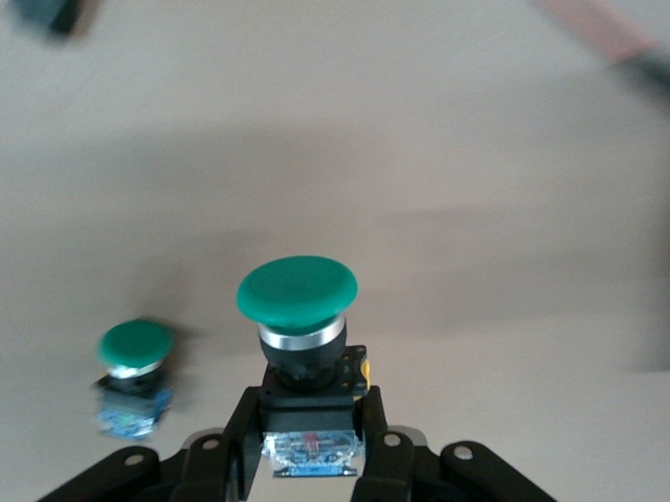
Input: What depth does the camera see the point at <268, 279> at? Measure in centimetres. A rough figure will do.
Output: The point at <268, 279> lies at roughly 14 cm from the camera.
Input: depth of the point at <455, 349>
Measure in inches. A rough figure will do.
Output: From the lens, the point at <455, 349> is about 10 in away.
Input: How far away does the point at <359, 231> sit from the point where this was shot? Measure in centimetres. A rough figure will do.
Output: The range from the camera to the point at <359, 231> is 23 cm.
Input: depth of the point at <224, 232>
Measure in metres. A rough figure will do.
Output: From where the picture was taken, the point at <224, 232> is about 0.23 m away.
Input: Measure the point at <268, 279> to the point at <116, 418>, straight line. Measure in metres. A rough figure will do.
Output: The point at <268, 279> and the point at <116, 418> are 0.19 m apart.
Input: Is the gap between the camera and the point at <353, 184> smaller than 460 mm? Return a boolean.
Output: true
